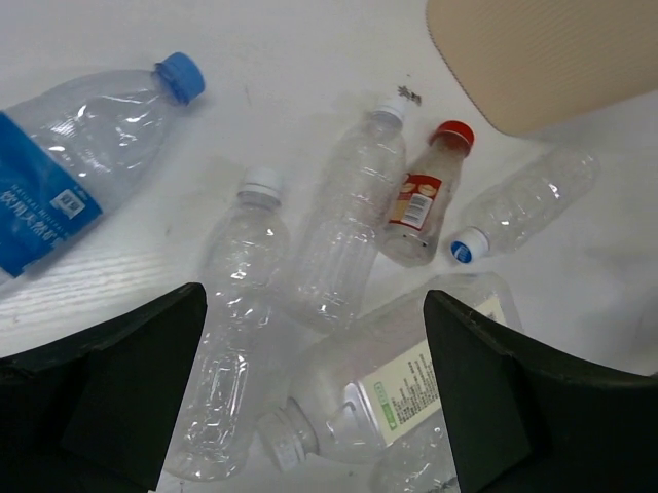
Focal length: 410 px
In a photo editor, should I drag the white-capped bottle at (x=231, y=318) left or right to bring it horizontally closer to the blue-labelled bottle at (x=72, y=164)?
left
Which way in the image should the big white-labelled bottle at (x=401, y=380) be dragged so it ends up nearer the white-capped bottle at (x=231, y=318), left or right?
left
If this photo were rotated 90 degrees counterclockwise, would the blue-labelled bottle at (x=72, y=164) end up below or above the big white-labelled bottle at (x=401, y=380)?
below
